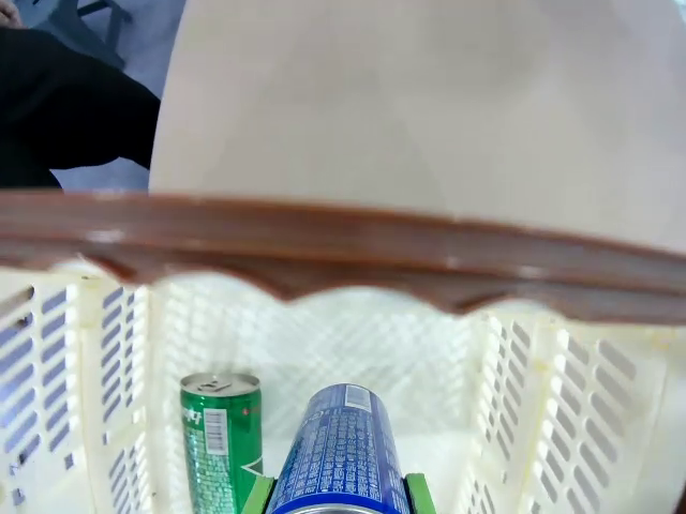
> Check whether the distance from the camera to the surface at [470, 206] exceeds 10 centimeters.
Yes
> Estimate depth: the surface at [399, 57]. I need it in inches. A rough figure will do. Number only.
9
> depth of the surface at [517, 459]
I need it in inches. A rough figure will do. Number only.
7
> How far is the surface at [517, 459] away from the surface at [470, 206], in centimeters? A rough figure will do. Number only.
16
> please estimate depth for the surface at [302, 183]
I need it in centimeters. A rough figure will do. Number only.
23
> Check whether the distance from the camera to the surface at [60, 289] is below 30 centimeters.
Yes
